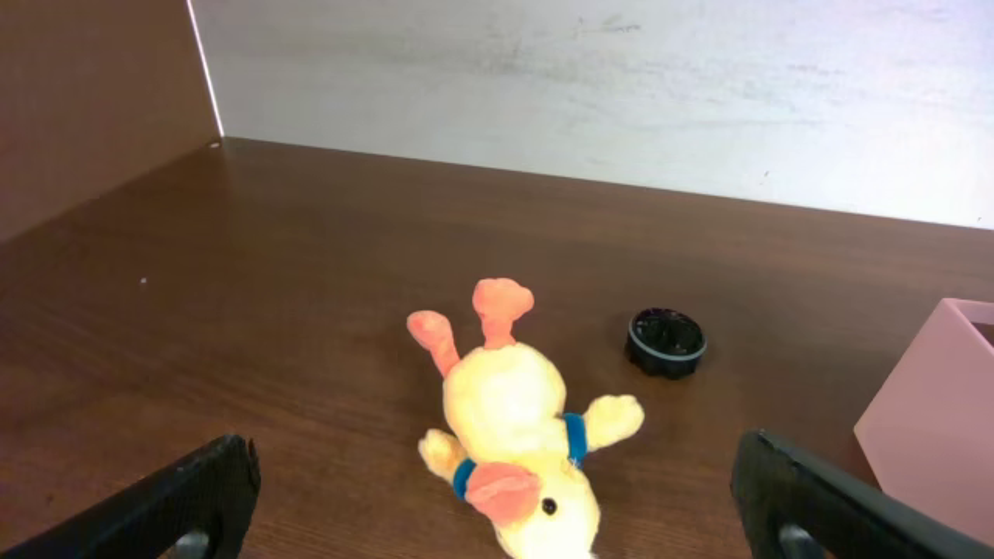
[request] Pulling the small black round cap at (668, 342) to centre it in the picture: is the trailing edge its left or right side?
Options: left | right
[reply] right
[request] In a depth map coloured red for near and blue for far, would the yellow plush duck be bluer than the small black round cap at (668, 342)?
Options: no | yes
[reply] no
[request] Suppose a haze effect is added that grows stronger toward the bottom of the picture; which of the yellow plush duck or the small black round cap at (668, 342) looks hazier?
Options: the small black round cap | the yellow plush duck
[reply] the yellow plush duck
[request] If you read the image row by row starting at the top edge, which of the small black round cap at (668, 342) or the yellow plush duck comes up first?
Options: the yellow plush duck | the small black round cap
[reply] the small black round cap
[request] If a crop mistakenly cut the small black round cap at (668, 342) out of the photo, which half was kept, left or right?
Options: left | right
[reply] left
